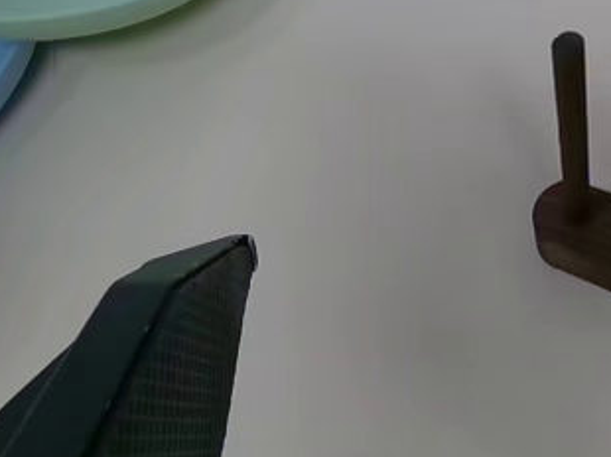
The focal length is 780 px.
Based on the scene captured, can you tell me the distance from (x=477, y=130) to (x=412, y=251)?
0.171 feet

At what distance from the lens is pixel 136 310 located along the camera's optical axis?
8.0cm

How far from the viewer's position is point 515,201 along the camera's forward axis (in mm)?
257

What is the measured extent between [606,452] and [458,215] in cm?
9.0

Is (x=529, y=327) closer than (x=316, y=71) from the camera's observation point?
Yes

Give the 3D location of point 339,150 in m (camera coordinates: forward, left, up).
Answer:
(0.289, -0.013, 0.029)

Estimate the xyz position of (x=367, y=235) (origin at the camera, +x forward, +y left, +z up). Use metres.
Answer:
(0.268, -0.022, -0.002)

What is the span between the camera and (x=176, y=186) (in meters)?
0.305

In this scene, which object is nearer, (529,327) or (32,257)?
(529,327)

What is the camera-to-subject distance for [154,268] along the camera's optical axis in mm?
91

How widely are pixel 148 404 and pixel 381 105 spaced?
23.2cm

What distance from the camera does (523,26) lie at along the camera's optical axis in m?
0.291

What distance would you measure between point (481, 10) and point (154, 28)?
0.145 m

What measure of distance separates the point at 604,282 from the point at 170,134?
178 millimetres

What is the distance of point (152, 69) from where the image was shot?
0.339m

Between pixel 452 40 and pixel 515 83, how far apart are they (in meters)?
0.034

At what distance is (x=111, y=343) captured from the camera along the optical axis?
76mm

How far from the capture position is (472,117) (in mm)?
278

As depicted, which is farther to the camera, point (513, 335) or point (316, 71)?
point (316, 71)

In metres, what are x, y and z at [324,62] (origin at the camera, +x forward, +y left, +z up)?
(0.313, -0.008, 0.067)

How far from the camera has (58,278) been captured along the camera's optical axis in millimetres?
301
